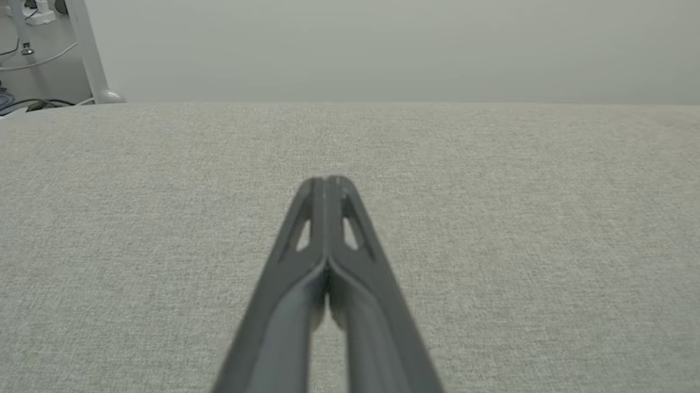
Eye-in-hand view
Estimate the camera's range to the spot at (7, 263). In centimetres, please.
27.1 centimetres
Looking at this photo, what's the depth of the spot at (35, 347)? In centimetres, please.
23.0 centimetres
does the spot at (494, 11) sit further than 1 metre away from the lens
No
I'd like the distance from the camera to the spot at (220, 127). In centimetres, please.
40.5 centimetres
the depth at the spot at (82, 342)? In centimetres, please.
23.4 centimetres
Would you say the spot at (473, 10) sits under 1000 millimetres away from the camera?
Yes
